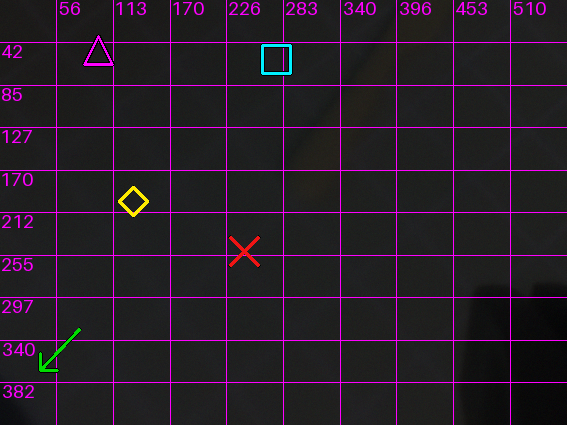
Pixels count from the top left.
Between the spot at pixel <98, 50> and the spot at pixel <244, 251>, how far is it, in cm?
13.1 centimetres.
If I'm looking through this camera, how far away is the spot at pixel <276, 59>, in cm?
41.0 centimetres.
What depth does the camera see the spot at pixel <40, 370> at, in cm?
37.0 centimetres.
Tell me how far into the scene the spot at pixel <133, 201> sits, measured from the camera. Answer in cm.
39.0 centimetres.
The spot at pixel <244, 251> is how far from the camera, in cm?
39.0 centimetres.
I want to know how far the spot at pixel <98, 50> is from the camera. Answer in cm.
40.3 centimetres.
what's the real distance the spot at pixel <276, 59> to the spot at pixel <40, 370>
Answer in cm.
19.8 centimetres.
